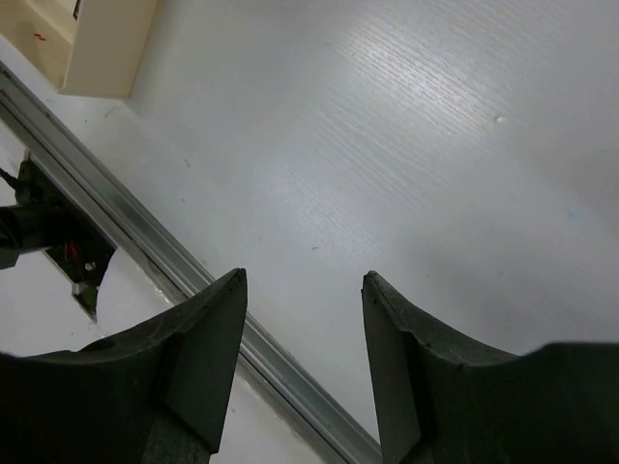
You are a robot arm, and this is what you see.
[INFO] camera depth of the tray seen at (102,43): 0.346 m.
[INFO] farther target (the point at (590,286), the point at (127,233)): The point at (127,233).
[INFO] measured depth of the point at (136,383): 0.061 m.
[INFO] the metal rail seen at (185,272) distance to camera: 0.425 m.
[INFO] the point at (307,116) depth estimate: 0.317 m.
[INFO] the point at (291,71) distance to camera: 0.316 m.
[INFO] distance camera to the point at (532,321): 0.268 m.
